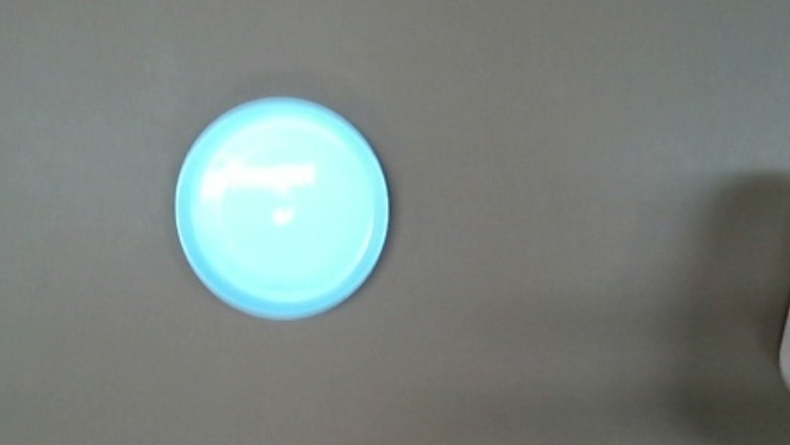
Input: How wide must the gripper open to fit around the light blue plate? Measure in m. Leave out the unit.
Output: 0.184
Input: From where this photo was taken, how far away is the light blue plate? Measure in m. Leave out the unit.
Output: 0.605
